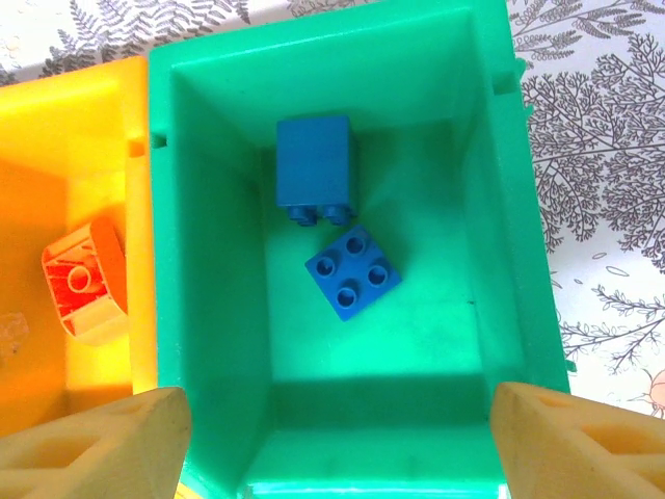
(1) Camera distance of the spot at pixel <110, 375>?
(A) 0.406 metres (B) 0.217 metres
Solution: (B)
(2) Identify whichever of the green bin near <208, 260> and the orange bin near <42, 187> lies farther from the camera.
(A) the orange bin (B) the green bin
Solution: (A)
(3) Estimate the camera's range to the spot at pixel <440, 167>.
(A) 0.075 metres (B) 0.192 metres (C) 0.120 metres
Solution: (B)
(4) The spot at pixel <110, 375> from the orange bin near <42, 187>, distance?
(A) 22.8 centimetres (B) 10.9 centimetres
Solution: (B)
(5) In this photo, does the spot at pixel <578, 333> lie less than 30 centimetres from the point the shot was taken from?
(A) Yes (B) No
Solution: (A)
